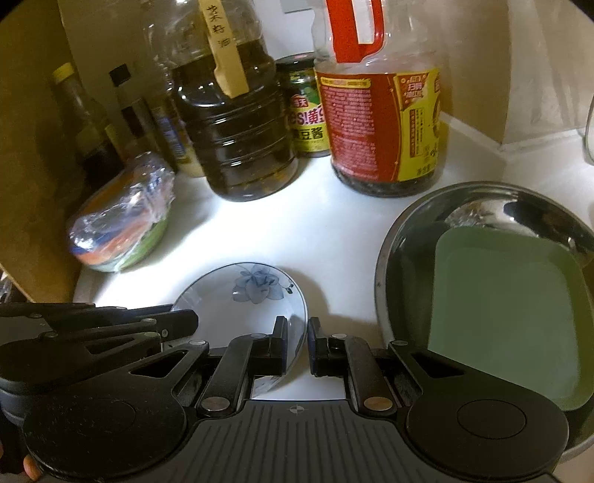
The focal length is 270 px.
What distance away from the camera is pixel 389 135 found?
7.83 inches

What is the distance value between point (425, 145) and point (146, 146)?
0.365m

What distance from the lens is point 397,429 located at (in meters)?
0.049

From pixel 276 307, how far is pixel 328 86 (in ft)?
0.575

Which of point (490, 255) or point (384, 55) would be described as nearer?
point (384, 55)

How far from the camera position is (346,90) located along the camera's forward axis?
0.599ft

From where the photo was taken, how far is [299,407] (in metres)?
0.057

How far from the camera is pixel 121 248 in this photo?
0.734 feet

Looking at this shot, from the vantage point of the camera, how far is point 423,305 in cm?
15.4

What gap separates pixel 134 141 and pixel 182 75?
0.627 ft

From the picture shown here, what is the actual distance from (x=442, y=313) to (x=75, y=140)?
481 mm

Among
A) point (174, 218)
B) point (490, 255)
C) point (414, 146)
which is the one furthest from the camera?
point (174, 218)

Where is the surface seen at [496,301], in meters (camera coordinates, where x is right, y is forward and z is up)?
(0.142, 0.158, -0.030)

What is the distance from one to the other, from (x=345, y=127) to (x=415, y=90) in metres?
0.068

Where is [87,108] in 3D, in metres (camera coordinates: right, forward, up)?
(-0.287, 0.264, 0.208)

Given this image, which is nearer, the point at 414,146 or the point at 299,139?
the point at 414,146

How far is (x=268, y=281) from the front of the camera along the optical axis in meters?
0.178

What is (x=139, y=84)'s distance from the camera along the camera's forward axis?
29.3cm

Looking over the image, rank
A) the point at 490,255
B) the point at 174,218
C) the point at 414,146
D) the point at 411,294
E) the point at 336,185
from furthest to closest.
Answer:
the point at 174,218
the point at 336,185
the point at 414,146
the point at 490,255
the point at 411,294

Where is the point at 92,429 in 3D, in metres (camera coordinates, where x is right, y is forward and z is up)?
(-0.043, 0.039, -0.036)

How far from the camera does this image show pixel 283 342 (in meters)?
0.103

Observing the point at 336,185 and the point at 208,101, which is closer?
the point at 208,101
